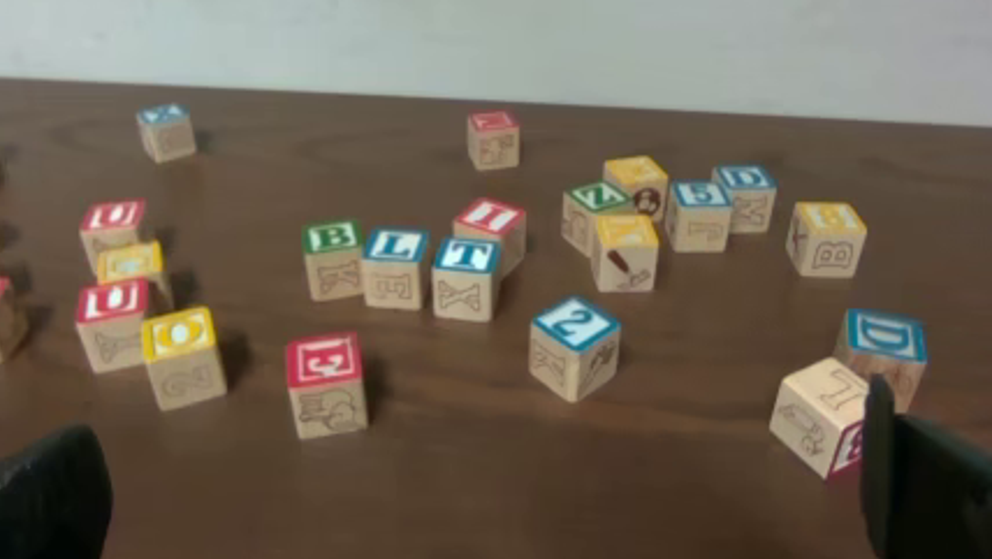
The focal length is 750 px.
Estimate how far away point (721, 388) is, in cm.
34.1
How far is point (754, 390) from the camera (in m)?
0.340
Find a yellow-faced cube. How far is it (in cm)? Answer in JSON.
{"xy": [828, 233], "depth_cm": 40.1}
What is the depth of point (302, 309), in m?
0.392
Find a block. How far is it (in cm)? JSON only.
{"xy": [325, 360], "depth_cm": 31.4}
